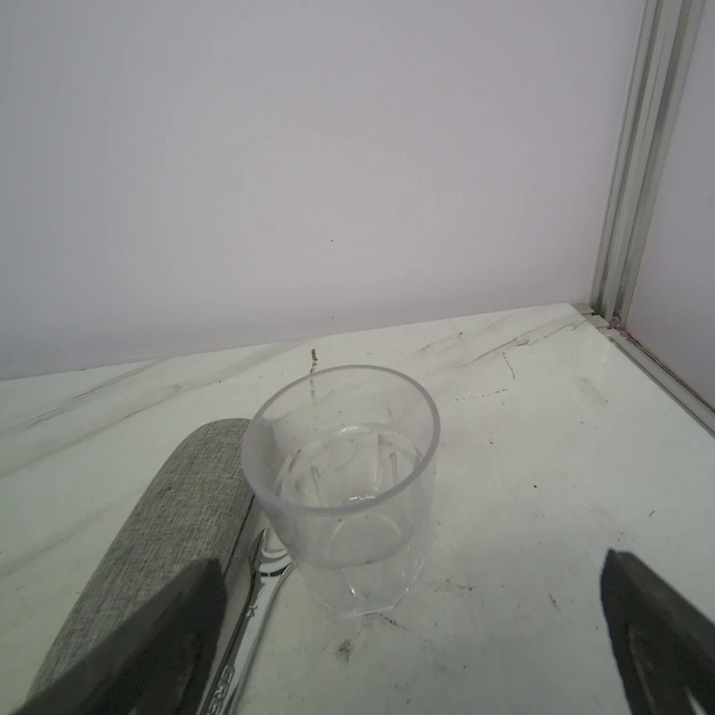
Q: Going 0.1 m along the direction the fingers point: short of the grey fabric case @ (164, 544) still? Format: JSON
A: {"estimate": false}
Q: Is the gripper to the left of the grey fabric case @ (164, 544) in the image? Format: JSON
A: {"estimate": false}
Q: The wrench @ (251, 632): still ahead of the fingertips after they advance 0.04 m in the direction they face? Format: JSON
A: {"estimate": true}
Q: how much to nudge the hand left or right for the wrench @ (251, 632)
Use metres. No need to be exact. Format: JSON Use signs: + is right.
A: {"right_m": -0.07}
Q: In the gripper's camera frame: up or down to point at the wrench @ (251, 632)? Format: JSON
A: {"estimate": "down"}
